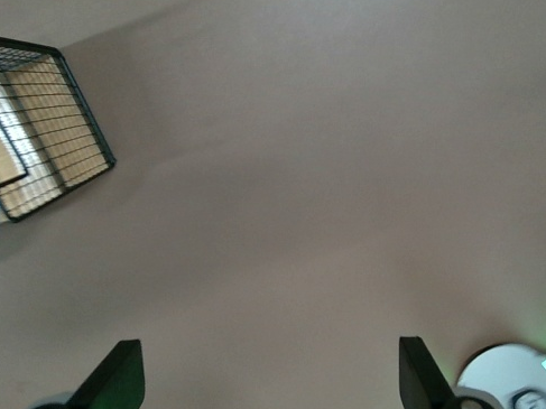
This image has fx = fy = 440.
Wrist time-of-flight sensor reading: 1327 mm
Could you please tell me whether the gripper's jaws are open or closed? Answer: The gripper's jaws are open, with a wide gap between them.
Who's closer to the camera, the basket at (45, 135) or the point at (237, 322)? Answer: the basket at (45, 135)
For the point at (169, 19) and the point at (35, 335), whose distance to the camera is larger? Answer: the point at (35, 335)
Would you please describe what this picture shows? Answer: A wrist or gripper camera looks over a plain, pale beige-grey surface, with a black wire basket at the upper left, two dark gripper fingers at the bottom and a round white object at the lower right.
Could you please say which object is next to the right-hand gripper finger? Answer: A round white object, only partly in view, is next to the right-hand finger.
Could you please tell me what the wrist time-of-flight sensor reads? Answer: It reads 1327 mm.
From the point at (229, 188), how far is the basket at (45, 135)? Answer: 228 millimetres
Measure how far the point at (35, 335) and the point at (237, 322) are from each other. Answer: 289 millimetres
